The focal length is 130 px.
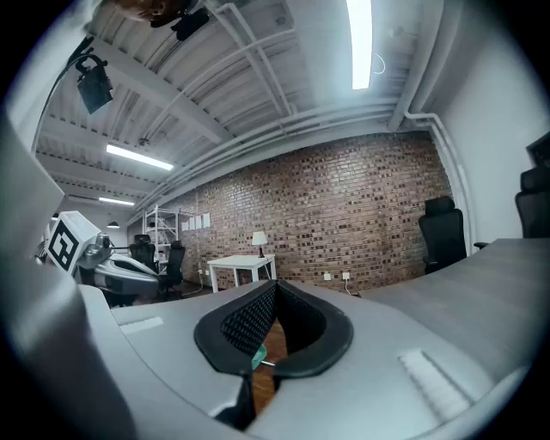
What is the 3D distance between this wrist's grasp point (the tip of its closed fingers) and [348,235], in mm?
1782

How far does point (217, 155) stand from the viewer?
2102 millimetres

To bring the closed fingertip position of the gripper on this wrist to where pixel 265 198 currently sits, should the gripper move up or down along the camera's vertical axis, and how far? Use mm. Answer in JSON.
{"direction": "up", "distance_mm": 370}

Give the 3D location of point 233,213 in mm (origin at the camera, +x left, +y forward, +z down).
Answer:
(824, 2304, -70)

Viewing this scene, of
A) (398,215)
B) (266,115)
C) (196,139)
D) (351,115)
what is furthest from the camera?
(196,139)

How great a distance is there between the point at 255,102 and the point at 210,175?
176.7 centimetres

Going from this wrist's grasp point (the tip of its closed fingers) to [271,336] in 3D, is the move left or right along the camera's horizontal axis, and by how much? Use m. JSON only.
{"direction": "left", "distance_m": 0.065}

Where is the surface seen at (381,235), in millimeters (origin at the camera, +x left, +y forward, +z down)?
(-1382, 1433, 236)

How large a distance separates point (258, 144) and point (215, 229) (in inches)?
70.58

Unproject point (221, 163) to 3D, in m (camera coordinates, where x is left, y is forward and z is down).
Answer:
(1.224, 2.536, -1.161)

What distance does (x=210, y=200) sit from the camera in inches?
101.23

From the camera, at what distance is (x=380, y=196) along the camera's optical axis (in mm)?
1482

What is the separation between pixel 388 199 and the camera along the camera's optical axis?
4.713 feet

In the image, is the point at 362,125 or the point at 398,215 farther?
the point at 362,125

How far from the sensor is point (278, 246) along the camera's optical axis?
193.9cm

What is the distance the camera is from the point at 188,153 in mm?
2347

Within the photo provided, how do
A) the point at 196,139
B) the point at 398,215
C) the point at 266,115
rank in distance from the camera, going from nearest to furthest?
the point at 398,215 → the point at 266,115 → the point at 196,139

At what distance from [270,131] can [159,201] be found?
442.7 centimetres

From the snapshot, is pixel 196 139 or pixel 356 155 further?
pixel 196 139

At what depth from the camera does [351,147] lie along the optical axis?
5.476ft

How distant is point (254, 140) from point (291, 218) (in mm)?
1364

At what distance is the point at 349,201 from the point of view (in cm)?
163.4

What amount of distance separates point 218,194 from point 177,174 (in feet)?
3.755

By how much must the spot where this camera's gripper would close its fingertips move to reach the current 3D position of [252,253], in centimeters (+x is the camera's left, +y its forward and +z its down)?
(42.2, 197.6, 55.9)

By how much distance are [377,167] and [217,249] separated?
3068mm

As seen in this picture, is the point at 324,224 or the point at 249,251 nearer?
the point at 324,224

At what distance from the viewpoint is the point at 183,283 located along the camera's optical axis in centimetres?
254.9
